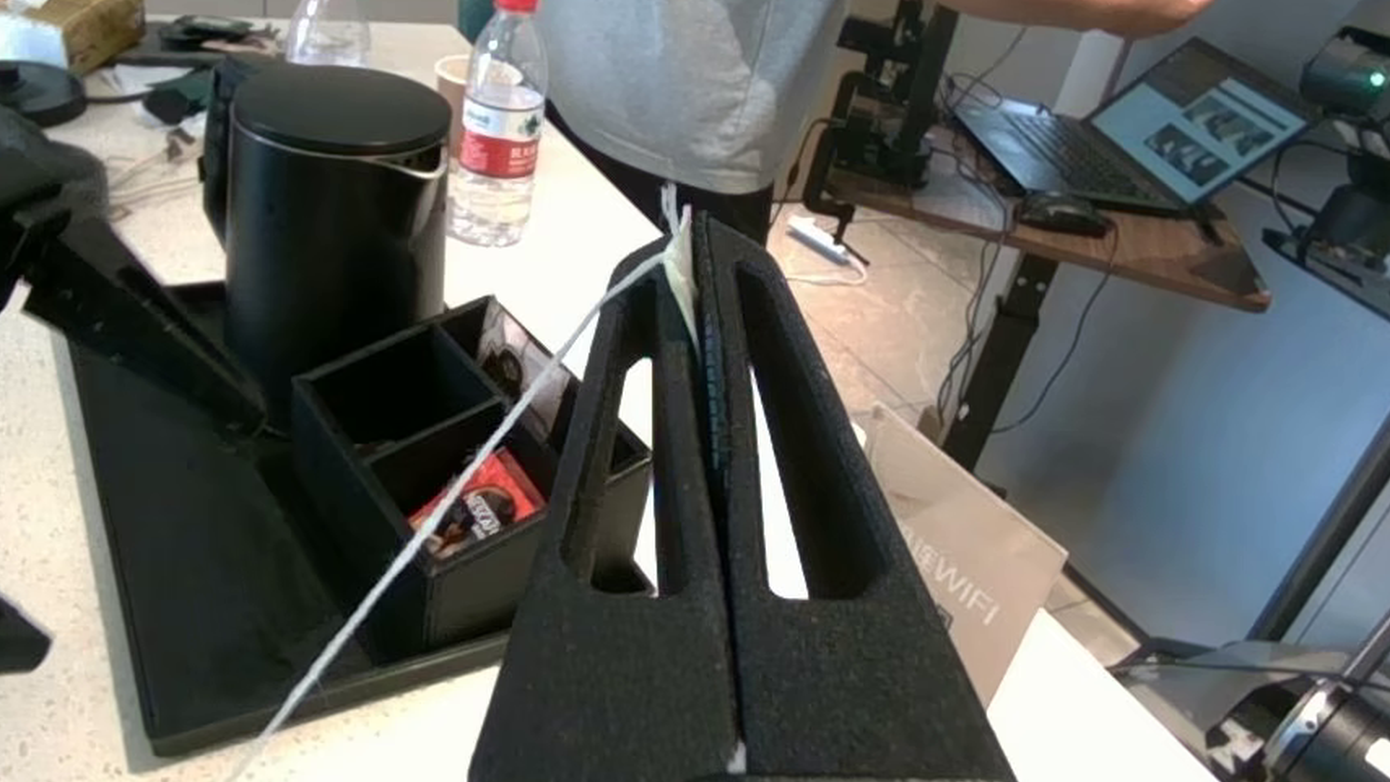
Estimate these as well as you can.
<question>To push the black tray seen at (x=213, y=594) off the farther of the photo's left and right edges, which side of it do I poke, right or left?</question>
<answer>Left.</answer>
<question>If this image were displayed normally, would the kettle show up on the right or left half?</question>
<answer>Left.</answer>
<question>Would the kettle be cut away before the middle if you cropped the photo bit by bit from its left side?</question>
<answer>Yes.</answer>
